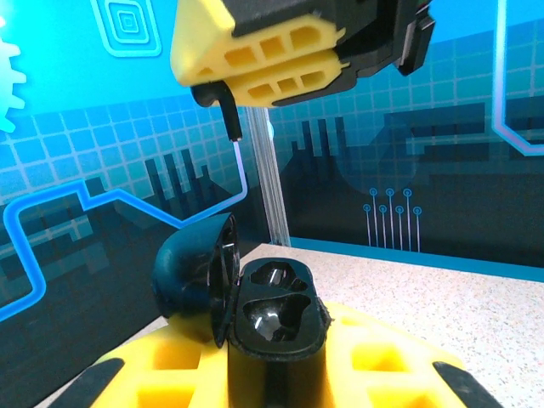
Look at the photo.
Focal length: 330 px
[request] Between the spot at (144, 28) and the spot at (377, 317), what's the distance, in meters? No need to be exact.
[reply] 0.65m
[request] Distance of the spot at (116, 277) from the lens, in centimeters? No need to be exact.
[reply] 58cm
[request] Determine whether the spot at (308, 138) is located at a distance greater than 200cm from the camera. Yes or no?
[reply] No
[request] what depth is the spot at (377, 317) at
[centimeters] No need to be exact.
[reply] 53cm
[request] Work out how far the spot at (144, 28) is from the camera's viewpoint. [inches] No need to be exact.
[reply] 24in
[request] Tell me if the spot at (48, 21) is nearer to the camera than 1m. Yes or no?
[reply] Yes
